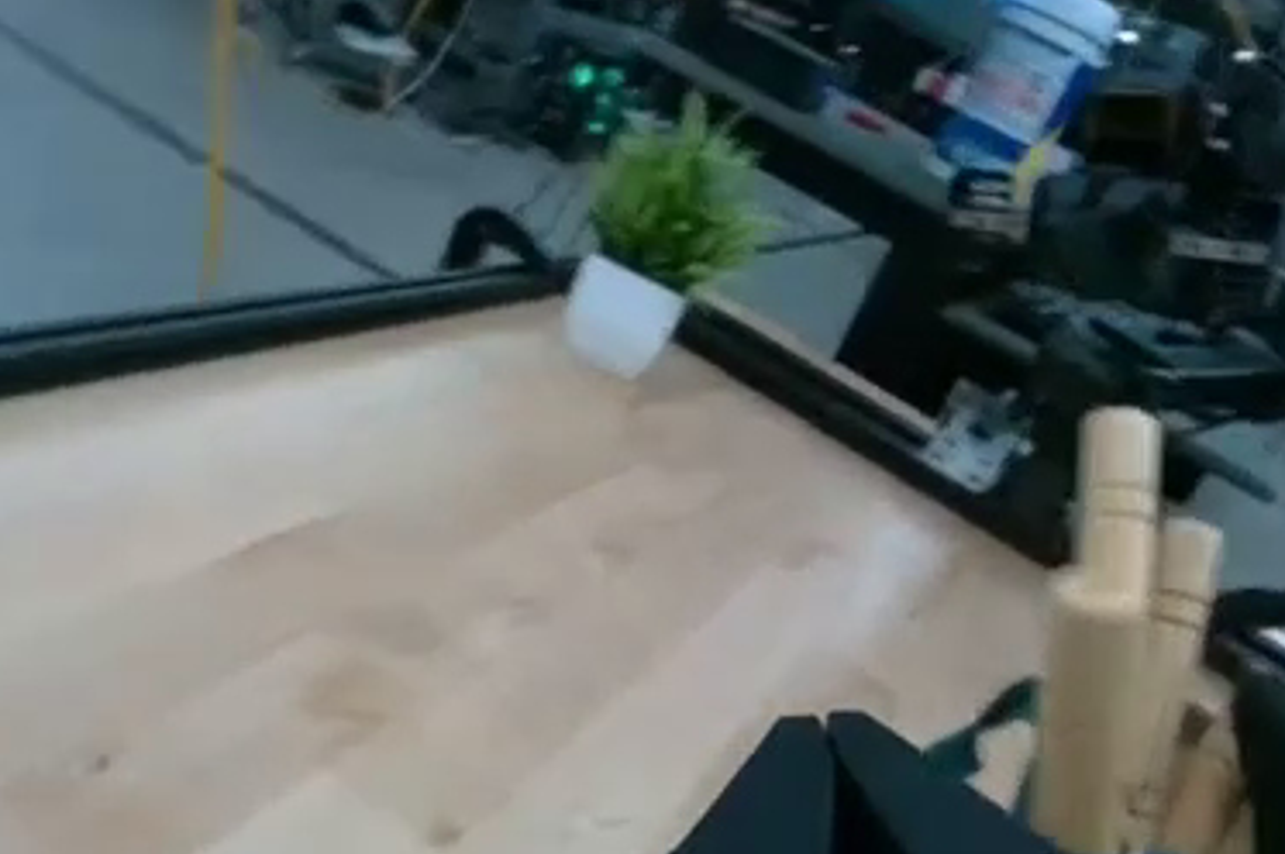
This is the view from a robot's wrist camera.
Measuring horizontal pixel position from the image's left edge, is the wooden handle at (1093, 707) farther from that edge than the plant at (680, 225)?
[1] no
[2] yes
2

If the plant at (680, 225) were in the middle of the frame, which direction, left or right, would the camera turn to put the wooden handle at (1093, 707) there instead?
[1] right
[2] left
1

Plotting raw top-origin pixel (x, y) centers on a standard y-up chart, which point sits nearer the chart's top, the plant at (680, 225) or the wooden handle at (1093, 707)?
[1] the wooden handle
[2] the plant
1

